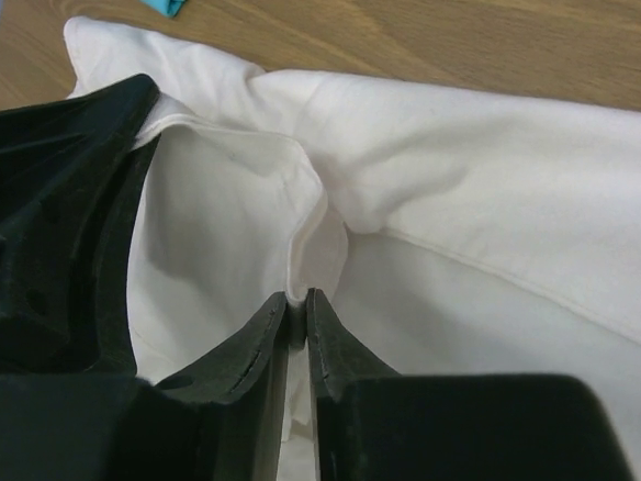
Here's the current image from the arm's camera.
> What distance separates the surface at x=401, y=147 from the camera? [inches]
7.2 in
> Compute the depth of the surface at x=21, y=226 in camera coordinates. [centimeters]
12.3 cm
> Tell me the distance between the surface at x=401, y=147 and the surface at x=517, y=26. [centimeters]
6.3 cm
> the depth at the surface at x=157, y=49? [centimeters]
26.3 cm
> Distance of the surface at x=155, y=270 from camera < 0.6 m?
yes
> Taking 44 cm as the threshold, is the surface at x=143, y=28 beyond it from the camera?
no
